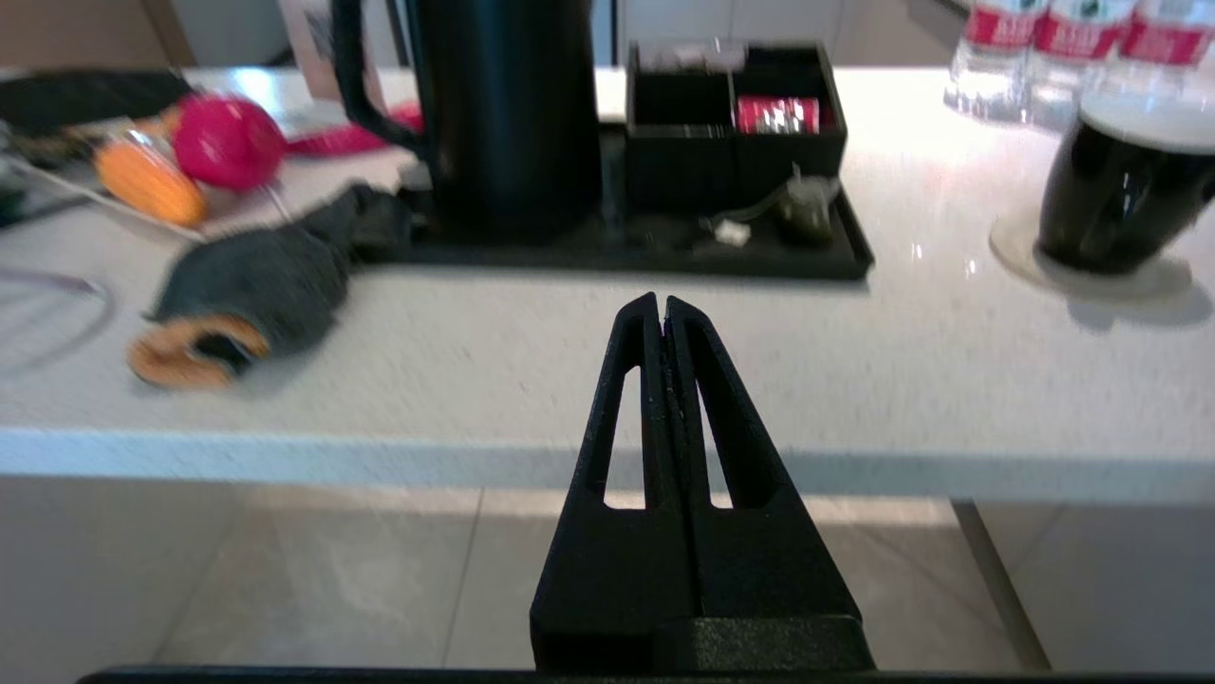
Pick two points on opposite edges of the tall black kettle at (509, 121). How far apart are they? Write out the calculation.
Real span ≈ 18.0 cm
Edge pixels: (351, 121), (597, 121)
Apparent span = 597 - 351 = 246 px
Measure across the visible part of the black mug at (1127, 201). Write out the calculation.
Real span ≈ 11.4 cm
Edge pixels: (1116, 274), (1144, 95)
Apparent span = √((1144 - 1116)² + (274 - 95)²) = 181 px
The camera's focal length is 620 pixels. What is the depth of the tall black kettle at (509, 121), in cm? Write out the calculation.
Distance = focal length × real span / apparent span = 620 × 18.0 / 246 = 45.4 cm
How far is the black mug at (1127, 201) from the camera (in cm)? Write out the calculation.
Distance = focal length × real span / apparent span = 620 × 11.4 / 181 = 39.0 cm
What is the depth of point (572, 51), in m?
0.421
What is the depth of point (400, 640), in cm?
107.1
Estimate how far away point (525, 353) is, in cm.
36.6
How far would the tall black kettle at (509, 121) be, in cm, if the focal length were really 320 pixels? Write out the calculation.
Distance = focal length × real span / apparent span = 320 × 18.0 / 246 = 23.4 cm
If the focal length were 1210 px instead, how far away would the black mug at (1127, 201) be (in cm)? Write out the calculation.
Distance = focal length × real span / apparent span = 1210 × 11.4 / 181 = 76.2 cm
